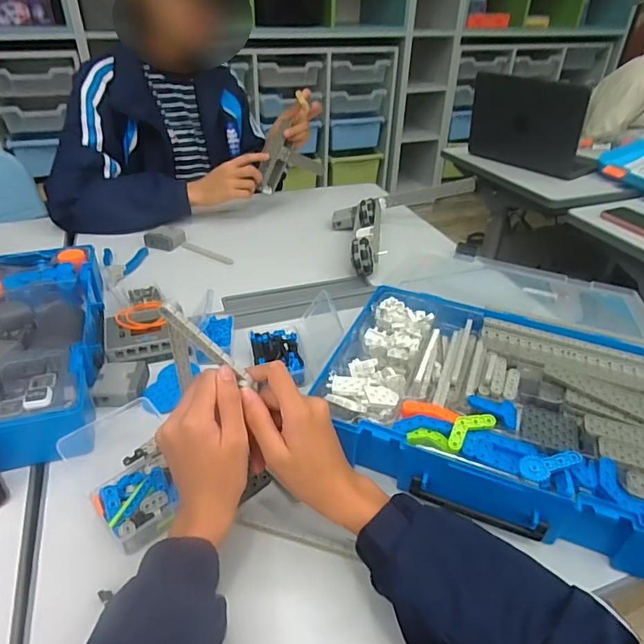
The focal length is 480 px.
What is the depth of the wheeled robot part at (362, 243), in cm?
89.3
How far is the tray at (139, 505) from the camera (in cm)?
44.1
